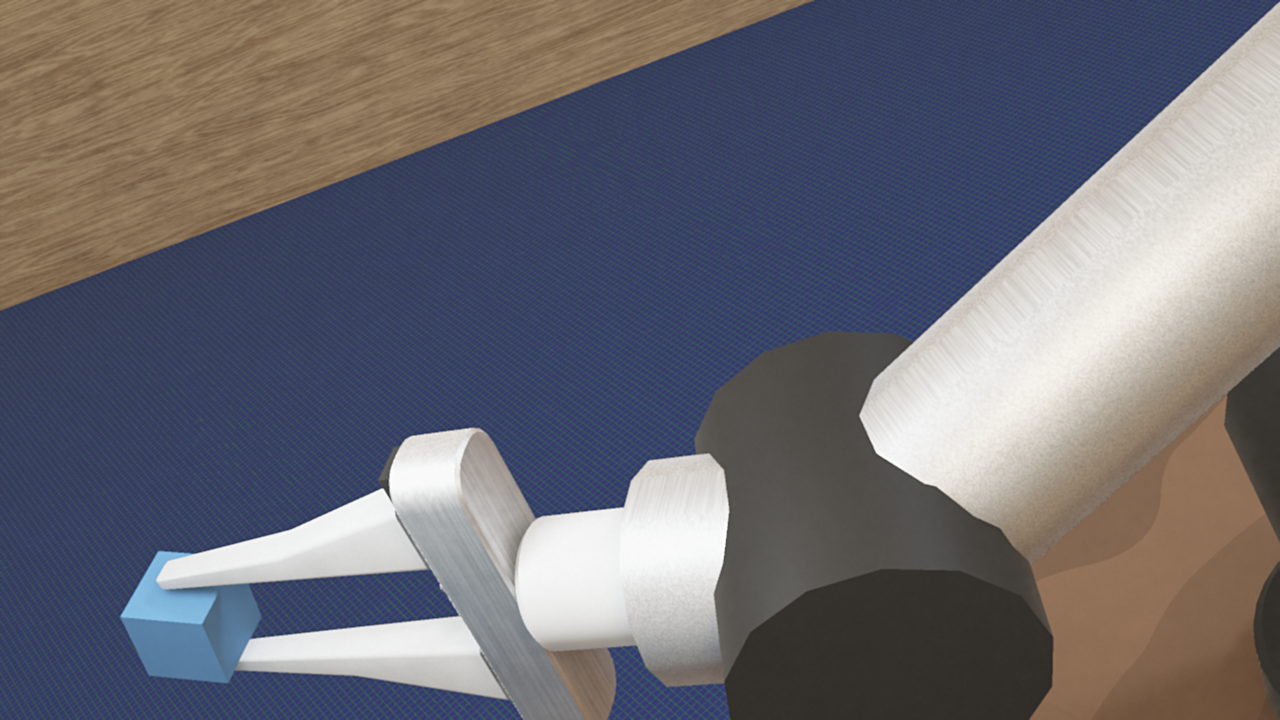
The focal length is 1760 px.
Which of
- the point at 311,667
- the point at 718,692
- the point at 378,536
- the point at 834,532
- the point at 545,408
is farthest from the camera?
the point at 545,408

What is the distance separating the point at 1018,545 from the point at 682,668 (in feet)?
0.39

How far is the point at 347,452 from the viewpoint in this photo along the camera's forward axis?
234.6cm

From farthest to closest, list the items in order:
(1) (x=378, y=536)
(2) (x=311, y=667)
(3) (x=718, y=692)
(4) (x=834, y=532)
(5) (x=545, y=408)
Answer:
(5) (x=545, y=408) > (3) (x=718, y=692) > (2) (x=311, y=667) > (1) (x=378, y=536) > (4) (x=834, y=532)

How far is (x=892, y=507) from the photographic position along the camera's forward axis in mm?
528

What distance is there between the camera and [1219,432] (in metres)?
0.89

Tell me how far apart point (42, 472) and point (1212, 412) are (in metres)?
2.05

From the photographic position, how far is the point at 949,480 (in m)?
0.54

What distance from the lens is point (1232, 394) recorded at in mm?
715

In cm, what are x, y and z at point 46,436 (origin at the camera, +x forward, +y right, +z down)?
(265.5, -89.3, 11.5)

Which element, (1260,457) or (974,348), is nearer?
(974,348)

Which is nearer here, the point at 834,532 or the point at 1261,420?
the point at 834,532

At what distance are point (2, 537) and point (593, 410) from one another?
91.1 centimetres

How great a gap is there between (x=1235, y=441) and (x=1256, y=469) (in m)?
0.03

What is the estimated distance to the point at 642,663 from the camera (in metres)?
1.88

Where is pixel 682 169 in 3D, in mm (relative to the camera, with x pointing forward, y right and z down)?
(2544, 61, -275)

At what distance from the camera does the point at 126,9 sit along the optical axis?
2.68 meters

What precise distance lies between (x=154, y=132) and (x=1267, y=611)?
7.707 ft

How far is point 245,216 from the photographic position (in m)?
2.92

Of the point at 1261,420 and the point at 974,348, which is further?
the point at 1261,420

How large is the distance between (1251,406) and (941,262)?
1.49 meters

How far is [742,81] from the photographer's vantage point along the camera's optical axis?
2.66 meters

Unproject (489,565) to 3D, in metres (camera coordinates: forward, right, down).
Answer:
(0.603, -0.051, 0.070)
